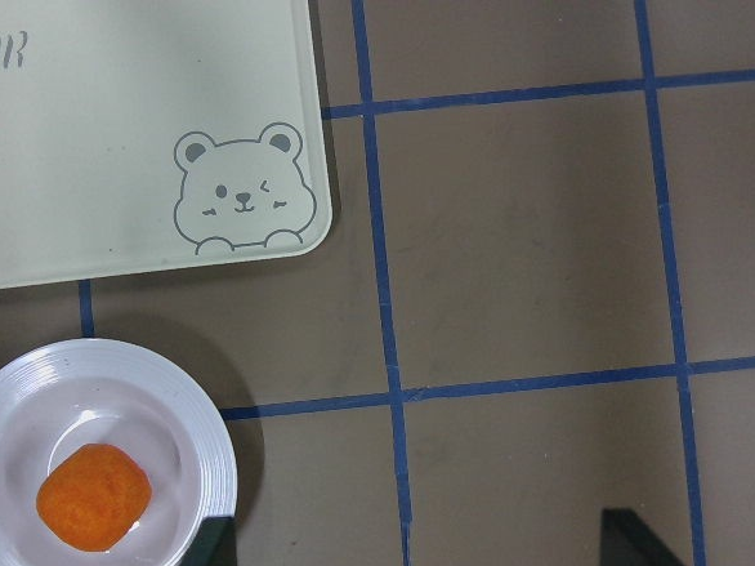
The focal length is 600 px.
To move the tray at (x=139, y=136) away from the middle of the image, do I slide it right or left?
Answer: left
If the round plate at (x=71, y=393) slid sideways at a constant speed, which way, left or right, would get it out of the photo later?
Answer: right
